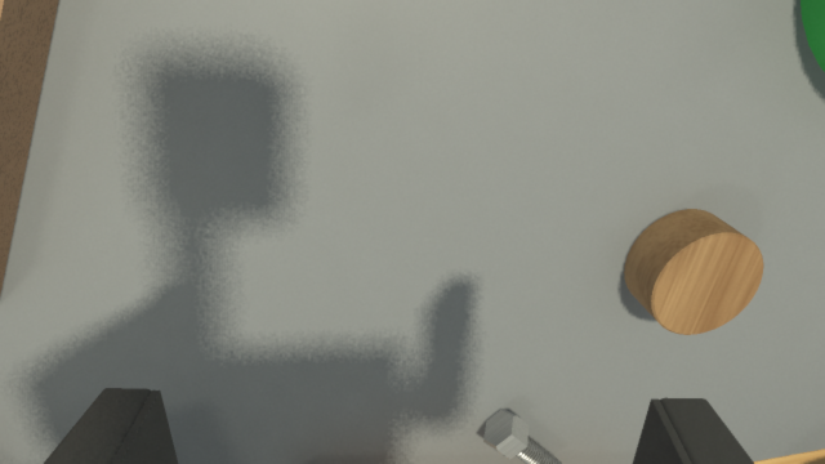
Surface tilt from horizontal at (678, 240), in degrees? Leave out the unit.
90
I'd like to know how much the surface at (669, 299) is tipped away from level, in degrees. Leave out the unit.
0
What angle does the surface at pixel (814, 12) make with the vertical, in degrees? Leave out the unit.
0
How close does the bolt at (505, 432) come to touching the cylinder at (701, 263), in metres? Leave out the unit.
0.066
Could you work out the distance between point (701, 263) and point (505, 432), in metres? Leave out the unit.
0.098
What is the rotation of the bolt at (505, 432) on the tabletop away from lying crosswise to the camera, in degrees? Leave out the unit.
48
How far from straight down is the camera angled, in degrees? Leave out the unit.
29
